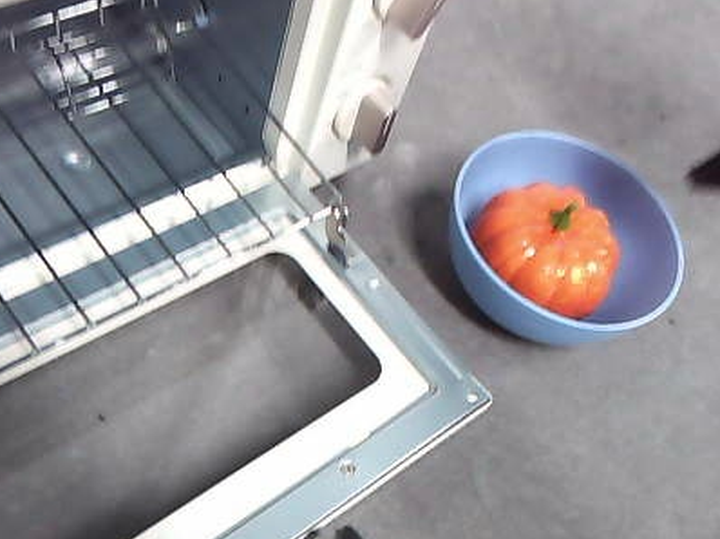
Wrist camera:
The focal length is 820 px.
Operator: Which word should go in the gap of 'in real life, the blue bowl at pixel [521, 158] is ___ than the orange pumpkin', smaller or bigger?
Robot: Bigger
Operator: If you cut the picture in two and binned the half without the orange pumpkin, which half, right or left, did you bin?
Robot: Left
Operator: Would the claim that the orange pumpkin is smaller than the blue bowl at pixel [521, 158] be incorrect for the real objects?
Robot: No
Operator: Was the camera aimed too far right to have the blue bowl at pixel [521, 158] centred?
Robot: No
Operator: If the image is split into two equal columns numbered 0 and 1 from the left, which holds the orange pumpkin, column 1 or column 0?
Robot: Column 1
